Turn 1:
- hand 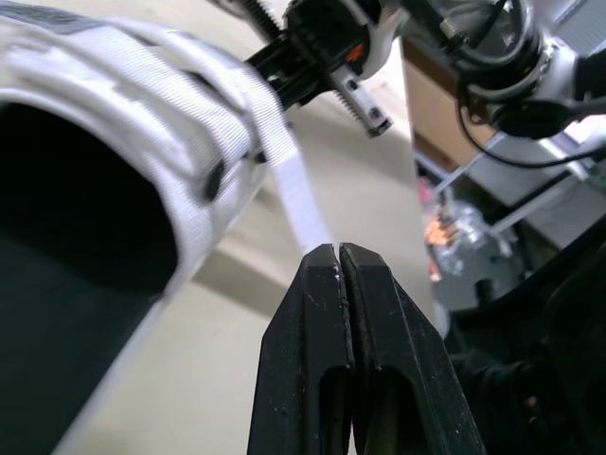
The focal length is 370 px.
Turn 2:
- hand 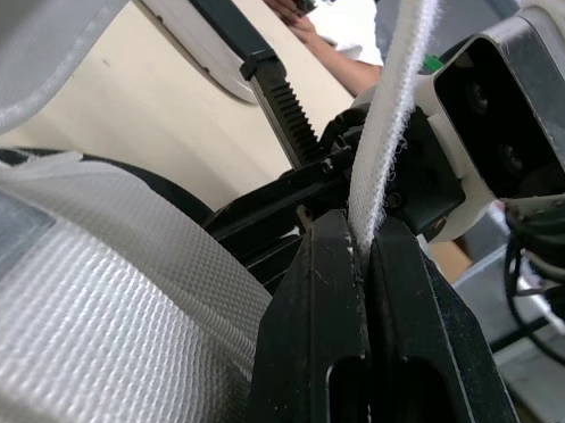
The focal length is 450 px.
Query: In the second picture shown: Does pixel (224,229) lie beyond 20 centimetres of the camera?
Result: No
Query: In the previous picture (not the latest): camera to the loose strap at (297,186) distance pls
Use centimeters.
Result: 14.6 centimetres
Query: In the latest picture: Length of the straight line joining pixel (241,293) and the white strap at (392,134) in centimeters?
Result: 4.8 centimetres
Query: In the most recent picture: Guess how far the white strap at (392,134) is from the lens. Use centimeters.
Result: 8.7 centimetres
